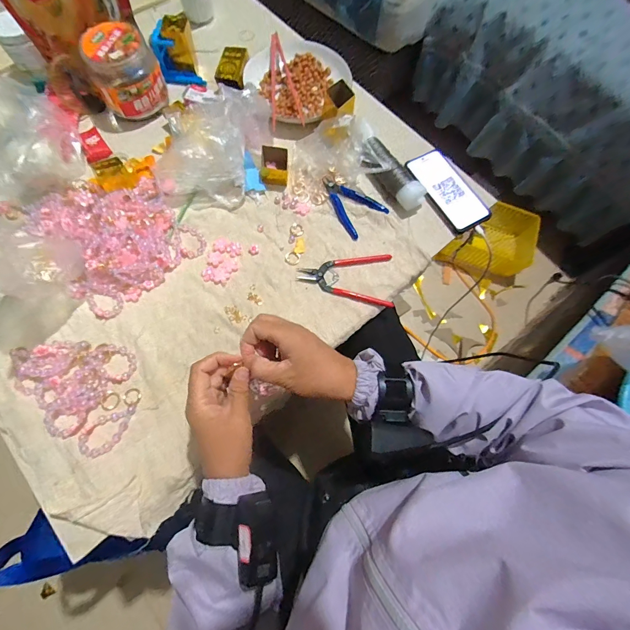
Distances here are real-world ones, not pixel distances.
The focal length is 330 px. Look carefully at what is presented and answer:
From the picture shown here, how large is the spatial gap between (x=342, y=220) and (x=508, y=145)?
76.7 centimetres

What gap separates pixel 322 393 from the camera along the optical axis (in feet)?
1.13

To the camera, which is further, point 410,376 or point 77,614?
point 77,614

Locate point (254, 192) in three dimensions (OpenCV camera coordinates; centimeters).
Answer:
(-10.1, -20.3, 54.3)

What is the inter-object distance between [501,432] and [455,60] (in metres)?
1.06

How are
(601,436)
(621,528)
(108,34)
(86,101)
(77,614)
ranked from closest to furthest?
(621,528), (601,436), (108,34), (86,101), (77,614)

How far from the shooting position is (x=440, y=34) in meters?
0.93

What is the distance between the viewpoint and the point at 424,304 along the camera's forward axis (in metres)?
1.04

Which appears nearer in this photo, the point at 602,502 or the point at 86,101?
the point at 602,502

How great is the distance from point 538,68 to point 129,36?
91.8 centimetres

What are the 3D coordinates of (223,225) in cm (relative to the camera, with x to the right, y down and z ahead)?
(-14.7, -14.4, 52.8)

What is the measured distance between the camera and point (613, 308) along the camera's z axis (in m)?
0.72

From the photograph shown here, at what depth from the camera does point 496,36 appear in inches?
33.44

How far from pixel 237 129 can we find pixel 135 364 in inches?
15.39

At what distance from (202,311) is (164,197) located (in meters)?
0.21

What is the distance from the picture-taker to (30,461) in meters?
0.41

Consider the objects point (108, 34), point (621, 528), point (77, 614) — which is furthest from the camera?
point (77, 614)

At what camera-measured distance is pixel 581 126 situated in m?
0.83

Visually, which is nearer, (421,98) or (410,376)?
(410,376)

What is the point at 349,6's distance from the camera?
3.152 feet

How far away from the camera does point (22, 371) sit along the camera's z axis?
1.419 ft

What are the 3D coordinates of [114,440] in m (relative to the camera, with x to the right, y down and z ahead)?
(-0.258, 0.162, 0.423)

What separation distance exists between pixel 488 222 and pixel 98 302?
118.8cm
